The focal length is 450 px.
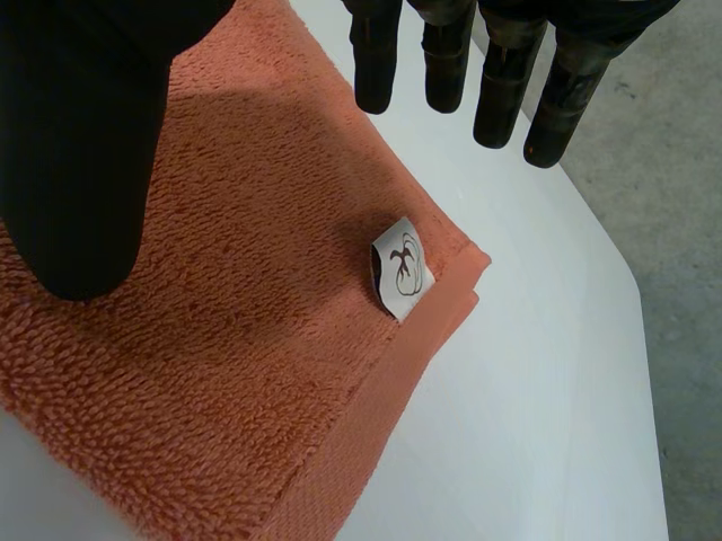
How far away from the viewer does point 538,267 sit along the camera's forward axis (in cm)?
34.4

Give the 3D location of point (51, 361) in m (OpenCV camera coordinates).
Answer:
(-0.062, 0.019, 0.090)

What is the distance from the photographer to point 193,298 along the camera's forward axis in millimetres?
119

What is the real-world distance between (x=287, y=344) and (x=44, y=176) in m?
0.08

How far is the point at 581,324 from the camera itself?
36.1 cm

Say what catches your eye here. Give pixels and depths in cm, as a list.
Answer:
- white label [401,268]: 18.1 cm

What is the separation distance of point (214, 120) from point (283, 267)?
60 mm

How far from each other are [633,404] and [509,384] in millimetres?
215

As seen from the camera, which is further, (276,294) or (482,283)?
(482,283)

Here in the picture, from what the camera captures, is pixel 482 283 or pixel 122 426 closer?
pixel 122 426

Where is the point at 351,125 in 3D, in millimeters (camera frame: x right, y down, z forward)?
(-3, -69, 218)

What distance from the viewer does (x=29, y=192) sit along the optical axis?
0.07 meters

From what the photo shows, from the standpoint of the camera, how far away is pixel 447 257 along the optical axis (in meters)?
0.22

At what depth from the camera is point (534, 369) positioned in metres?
0.26

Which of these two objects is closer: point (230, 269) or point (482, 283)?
point (230, 269)

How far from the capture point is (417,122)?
30.5 centimetres

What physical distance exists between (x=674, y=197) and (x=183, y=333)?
0.65 metres

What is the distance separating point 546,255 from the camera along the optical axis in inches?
14.60
